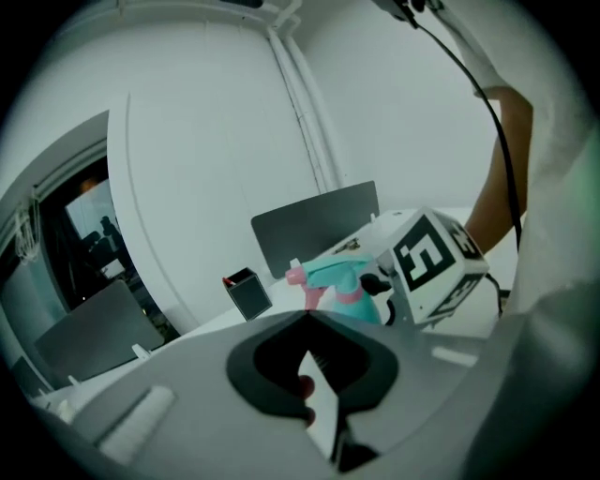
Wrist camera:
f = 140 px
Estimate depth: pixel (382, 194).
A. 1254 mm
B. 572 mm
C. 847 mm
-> C.
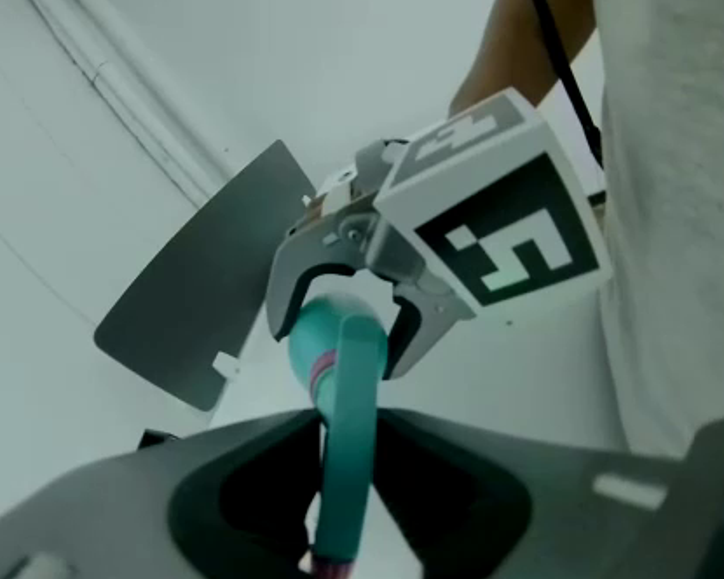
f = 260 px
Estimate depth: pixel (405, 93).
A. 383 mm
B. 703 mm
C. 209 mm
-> B.
